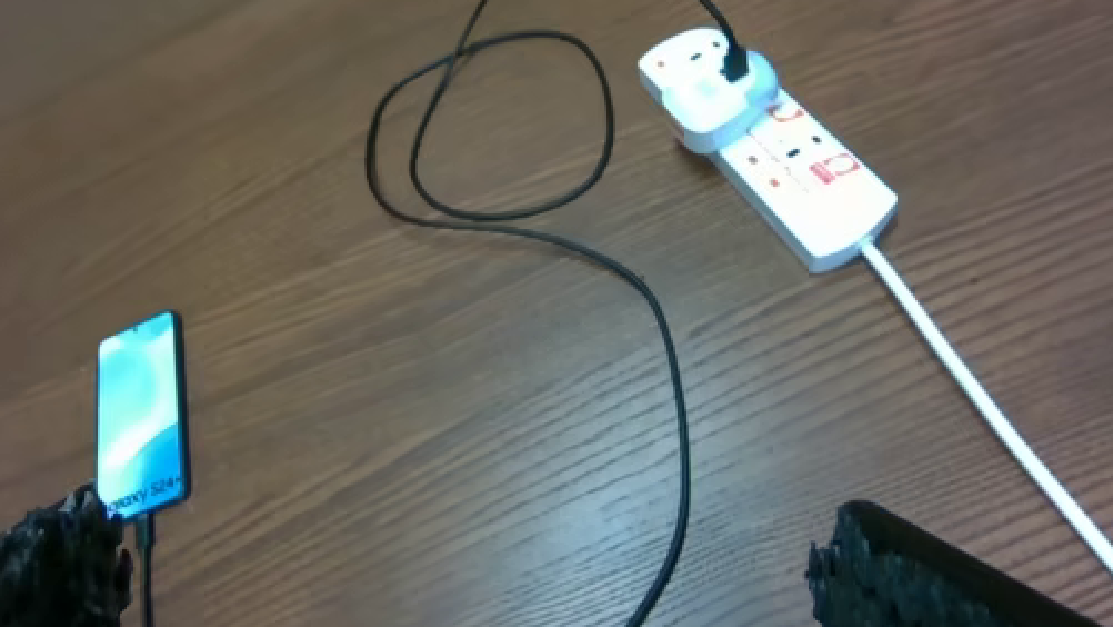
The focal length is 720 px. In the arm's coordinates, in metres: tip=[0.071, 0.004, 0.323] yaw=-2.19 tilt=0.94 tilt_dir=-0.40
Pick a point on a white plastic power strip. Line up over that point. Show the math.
White plastic power strip: at (827, 205)
Where the gripper would land: (663, 616)
Gap right in the image ≈ 0.121 m
Gap up in the image ≈ 0.224 m
Image right, in the arm's axes = (cos(yaw), sin(yaw)) = (cos(-2.19), sin(-2.19)) = (-0.580, -0.814)
Image up, in the arm's axes = (-sin(yaw), cos(yaw)) = (0.814, -0.580)
Move = gap right * image right + gap up * image up = 0.121 * (-0.580, -0.814) + 0.224 * (0.814, -0.580) = (0.112, -0.228) m
Goal = tip + move = (0.071, 0.004) + (0.112, -0.228) = (0.183, -0.224) m
Length of the move = sqrt(0.112^2 + (-0.228)^2) = 0.254 m
Lined up before moving (within 0.02 m)? 0.254 >= 0.02, so no
